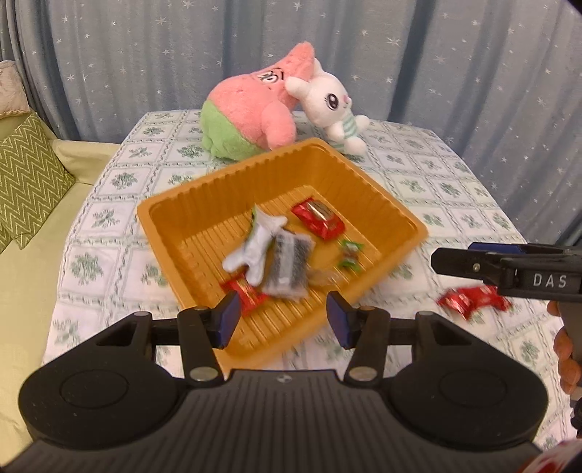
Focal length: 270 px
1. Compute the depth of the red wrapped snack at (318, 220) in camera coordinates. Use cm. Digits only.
33.3
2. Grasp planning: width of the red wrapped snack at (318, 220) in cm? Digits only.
3.8
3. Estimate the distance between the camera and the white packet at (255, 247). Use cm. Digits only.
29.7
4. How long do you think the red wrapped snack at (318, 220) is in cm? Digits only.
6.3
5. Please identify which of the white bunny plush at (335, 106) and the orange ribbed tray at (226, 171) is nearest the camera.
orange ribbed tray
